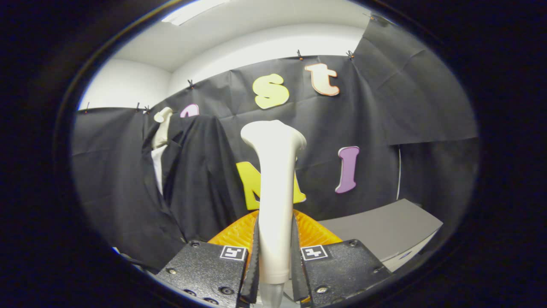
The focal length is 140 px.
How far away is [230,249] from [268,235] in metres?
0.044

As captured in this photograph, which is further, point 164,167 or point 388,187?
point 388,187

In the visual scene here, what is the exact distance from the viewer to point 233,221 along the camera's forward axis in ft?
0.952

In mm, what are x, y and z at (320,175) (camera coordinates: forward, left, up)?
(683, -221, -113)

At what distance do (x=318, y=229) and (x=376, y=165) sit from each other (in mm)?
768

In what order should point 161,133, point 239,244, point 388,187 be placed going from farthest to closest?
1. point 388,187
2. point 161,133
3. point 239,244

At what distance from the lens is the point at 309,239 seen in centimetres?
8.3

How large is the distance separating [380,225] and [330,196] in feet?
1.342

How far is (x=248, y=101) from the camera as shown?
2.351 ft

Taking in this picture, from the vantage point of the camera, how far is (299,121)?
68.4 centimetres

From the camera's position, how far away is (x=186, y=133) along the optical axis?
306 mm

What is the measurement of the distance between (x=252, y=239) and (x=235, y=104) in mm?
799

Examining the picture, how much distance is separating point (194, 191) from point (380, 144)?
0.882 metres

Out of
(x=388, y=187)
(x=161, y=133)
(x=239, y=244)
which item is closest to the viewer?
(x=239, y=244)

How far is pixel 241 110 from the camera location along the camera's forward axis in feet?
2.359

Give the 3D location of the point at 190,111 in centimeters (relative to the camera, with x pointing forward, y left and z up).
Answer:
(78.8, 62.1, 36.8)

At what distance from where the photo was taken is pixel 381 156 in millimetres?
629

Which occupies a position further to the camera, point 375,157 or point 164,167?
point 375,157

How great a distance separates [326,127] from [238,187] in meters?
0.555

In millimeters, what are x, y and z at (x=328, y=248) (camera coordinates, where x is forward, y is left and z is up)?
(61, -31, -65)

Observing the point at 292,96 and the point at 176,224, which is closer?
the point at 176,224

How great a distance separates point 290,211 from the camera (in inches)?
4.64

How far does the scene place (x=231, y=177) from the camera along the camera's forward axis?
31.2 cm
